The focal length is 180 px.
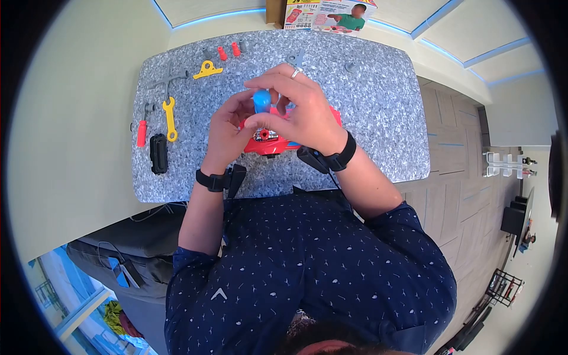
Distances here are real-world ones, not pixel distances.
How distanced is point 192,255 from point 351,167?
0.351m

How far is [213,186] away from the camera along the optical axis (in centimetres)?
32.3

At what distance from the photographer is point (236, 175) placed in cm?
35.9

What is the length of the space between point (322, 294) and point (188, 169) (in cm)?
42.6

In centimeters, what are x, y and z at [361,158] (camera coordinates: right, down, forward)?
(12.5, -2.9, 28.3)

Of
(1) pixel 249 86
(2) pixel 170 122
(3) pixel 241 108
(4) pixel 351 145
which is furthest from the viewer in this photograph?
(2) pixel 170 122

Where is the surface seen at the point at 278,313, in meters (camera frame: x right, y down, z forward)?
(-0.009, 0.157, 0.164)

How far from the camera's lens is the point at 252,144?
39.1 cm

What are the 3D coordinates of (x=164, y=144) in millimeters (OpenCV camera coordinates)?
(-331, -84, 408)

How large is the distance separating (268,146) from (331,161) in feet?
0.553

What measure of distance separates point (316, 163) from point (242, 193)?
8.65 inches

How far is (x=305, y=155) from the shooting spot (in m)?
0.312

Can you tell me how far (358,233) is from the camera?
264 mm

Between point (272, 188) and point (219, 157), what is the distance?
0.183 meters

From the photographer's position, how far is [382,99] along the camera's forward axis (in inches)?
18.32

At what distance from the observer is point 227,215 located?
0.523 metres

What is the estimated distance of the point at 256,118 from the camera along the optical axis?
24.0 centimetres

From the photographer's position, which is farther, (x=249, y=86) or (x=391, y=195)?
(x=391, y=195)

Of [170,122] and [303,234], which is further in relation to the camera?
[170,122]

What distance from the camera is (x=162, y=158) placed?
41.6 cm

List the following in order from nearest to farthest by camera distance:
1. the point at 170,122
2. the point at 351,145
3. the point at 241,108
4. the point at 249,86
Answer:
the point at 249,86
the point at 351,145
the point at 241,108
the point at 170,122

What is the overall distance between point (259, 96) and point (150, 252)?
661 millimetres
